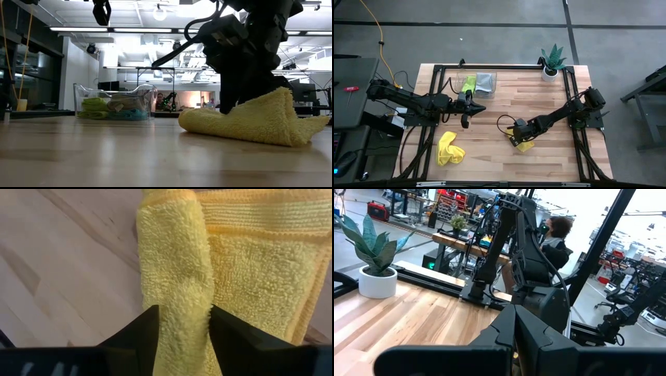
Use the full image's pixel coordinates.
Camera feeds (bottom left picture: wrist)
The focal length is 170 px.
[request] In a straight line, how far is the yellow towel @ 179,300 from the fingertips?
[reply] 13 millimeters
